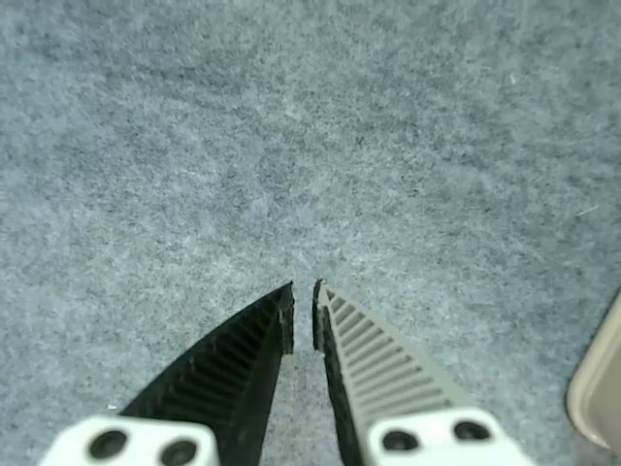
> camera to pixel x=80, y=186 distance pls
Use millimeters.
Estimated at 146 millimeters.
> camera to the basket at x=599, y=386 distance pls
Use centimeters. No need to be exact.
The depth is 14 centimeters.
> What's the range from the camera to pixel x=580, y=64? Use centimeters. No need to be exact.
Depth: 13 centimeters.
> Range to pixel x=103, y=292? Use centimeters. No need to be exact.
About 15 centimeters from the camera.
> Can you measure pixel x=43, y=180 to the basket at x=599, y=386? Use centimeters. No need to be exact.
Straight line: 19 centimeters.
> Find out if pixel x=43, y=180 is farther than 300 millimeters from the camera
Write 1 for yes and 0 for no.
0
